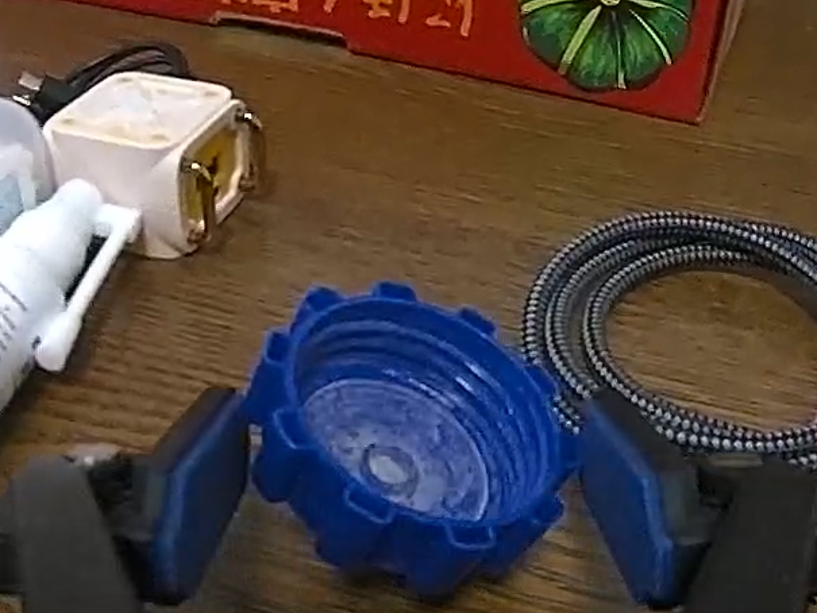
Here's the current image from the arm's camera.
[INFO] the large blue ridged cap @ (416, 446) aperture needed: 4.7 cm
